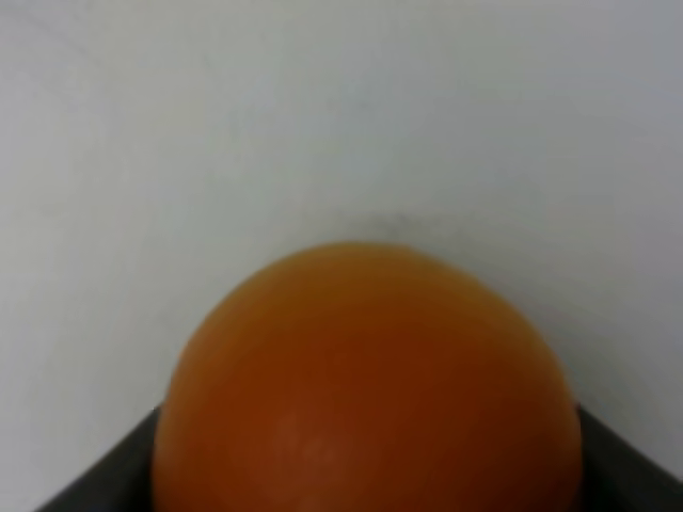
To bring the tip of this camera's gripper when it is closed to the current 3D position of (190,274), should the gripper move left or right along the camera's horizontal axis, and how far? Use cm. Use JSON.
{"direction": "left", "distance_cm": 3.2}

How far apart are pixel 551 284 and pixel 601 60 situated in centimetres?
4.0

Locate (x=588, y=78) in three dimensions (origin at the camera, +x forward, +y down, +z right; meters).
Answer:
(0.111, -0.031, 0.042)

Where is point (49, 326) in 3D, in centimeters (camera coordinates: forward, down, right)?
(11.8, 1.2, -5.3)

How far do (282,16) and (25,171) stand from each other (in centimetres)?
5.2

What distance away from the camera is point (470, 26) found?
4.29 inches

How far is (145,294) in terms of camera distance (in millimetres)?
117

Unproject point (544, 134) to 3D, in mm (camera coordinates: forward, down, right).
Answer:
(113, -22, 36)

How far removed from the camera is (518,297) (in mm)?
119

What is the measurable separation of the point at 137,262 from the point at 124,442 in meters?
0.03

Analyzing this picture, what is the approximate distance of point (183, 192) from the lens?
0.11 metres

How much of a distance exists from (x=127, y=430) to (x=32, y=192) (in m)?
0.05

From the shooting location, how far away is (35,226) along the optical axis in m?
0.11

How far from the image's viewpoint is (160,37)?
0.359 ft

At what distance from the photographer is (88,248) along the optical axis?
0.12m

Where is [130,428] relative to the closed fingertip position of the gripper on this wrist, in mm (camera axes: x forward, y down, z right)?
(2, 1, -44)

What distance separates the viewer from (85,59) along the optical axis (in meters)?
0.11

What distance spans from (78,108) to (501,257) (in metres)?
0.08

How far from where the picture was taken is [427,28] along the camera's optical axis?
109 mm

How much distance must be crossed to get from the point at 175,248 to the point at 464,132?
55 mm

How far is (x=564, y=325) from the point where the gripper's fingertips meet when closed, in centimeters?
4.1
